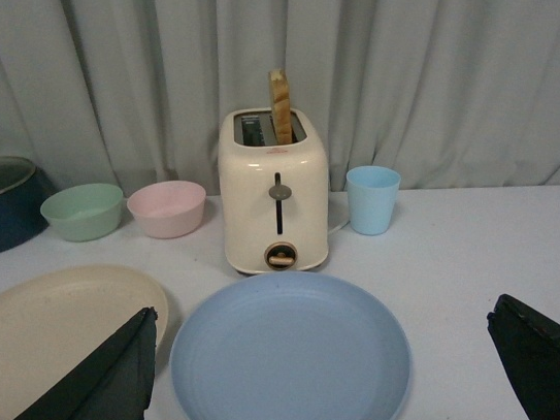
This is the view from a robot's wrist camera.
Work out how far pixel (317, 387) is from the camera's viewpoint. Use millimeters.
That's 375 millimeters.
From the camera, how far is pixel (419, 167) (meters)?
Pixel (419, 167) sits about 0.699 meters away.
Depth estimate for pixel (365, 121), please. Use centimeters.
I'd say 63.8 centimeters.
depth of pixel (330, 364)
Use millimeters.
Approximately 397 millimeters.
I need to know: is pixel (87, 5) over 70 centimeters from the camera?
no
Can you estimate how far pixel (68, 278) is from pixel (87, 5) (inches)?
About 14.2 inches, straight-line.
